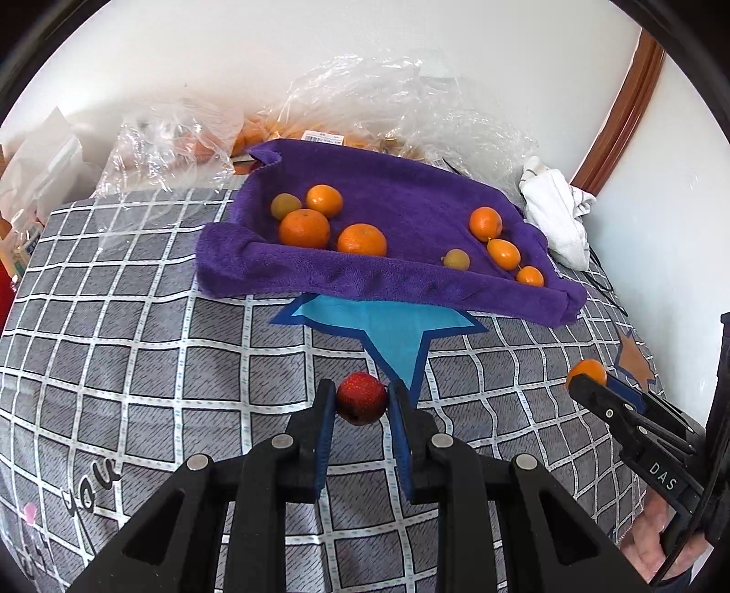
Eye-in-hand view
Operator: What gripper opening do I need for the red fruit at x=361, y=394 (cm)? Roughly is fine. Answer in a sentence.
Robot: The estimated width of the red fruit at x=361, y=394 is 2 cm.
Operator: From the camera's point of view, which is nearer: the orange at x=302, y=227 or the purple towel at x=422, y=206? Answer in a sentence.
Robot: Looking at the orange at x=302, y=227 and the purple towel at x=422, y=206, what sits nearer the lens is the orange.
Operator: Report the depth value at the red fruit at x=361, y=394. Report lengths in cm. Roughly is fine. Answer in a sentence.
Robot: The estimated depth of the red fruit at x=361, y=394 from the camera is 11 cm.
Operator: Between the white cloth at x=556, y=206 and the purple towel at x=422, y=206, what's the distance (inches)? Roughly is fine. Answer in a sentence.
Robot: As the crow flies, the white cloth at x=556, y=206 to the purple towel at x=422, y=206 is 9 in.
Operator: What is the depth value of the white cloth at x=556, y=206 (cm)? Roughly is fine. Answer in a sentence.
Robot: From where the picture was taken, the white cloth at x=556, y=206 is about 34 cm away.
